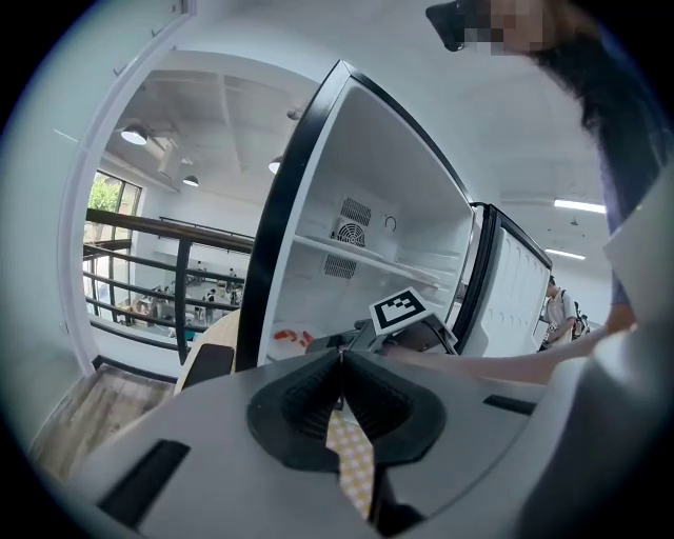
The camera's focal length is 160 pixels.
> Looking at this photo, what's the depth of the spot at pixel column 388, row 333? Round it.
roughly 15 centimeters
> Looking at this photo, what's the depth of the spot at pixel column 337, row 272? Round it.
roughly 40 centimeters
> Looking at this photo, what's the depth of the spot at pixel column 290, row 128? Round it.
roughly 263 centimeters
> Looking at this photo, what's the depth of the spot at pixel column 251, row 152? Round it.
roughly 337 centimeters
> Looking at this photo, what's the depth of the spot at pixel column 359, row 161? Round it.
roughly 27 centimeters
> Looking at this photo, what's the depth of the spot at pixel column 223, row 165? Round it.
roughly 362 centimeters
